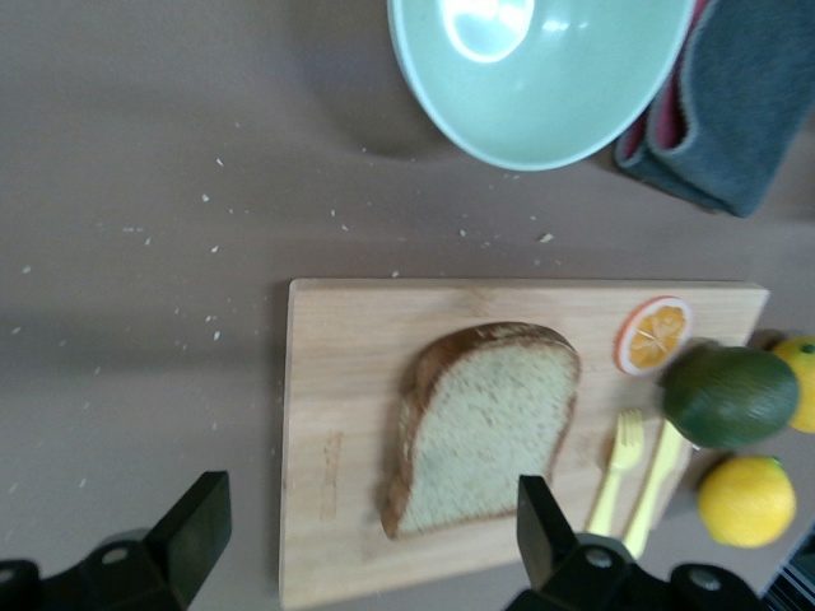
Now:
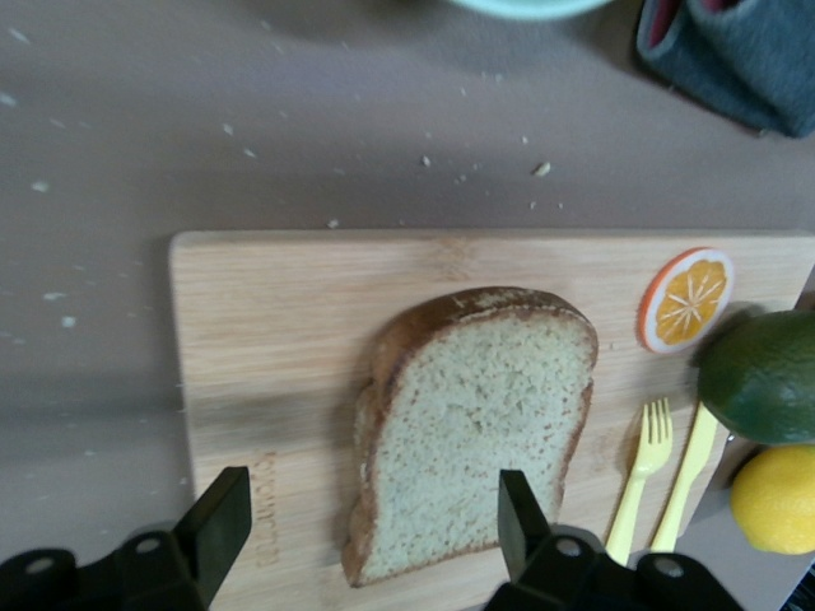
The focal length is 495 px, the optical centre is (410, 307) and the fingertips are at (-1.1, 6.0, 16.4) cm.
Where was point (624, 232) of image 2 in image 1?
[606, 283]
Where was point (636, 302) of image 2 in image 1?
[613, 335]
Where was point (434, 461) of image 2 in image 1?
[457, 447]
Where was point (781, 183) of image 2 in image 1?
[733, 247]
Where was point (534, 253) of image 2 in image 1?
[536, 299]
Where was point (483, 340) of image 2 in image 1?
[496, 361]
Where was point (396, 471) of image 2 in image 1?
[429, 452]
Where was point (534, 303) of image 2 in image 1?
[534, 335]
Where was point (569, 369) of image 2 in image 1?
[559, 384]
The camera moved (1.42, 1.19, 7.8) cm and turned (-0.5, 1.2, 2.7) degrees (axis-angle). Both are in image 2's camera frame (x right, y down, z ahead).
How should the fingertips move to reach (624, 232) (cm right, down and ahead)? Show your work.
Same point in image 1: (606, 283)
Lens distortion: small
Corrected for the turn = (606, 283) rotated by (0.5, -1.2, -2.7) degrees = (593, 270)
Shift in y = 270 - 232 = 38 px
Pixels from centre = 270 - 307 = -37 px
Depth = (focal length * move down - pixels from centre * move ahead) / shift = (495 * 1.19 - (-37) * 7.8) / 38 = (589.05 - (-288.6)) / 38 = 877.65 / 38 = 23.1 cm
Right of the camera = (x - centre x) * depth / focal length = (624 - 410) * 23.1 / 495 = 10.0 cm
Down from the camera = (y - centre y) * depth / focal length = (232 - 307) * 23.1 / 495 = -3.5 cm
Offset = (right, down, depth) - fingertips = (10.0, -3.5, 23.1) - (-1.1, 6.0, 16.4) = (11.1, -9.5, 6.7) cm
Would the fingertips close on that exact spot? no
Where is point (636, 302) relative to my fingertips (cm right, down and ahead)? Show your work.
Same point in image 1: (613, 335)
Lens distortion: small
Corrected for the turn = (613, 335) rotated by (0.5, -1.2, -2.7) degrees = (602, 321)
Shift in x = 602 - 636 = -34 px
Pixels from centre = 602 - 410 = 192 px
Depth = (focal length * move right - pixels from centre * move ahead) / shift = (495 * 1.42 - 192 * 7.8) / (-34) = (702.9 - 1497.6) / (-34) = -794.7 / (-34) = 23.4 cm
Right of the camera = (x - centre x) * depth / focal length = (636 - 410) * 23.4 / 495 = 10.7 cm
Down from the camera = (y - centre y) * depth / focal length = (302 - 307) * 23.4 / 495 = -0.2 cm
Offset = (right, down, depth) - fingertips = (10.7, -0.2, 23.4) - (-1.1, 6.0, 16.4) = (11.8, -6.2, 7.0) cm
Would the fingertips close on that exact spot? no
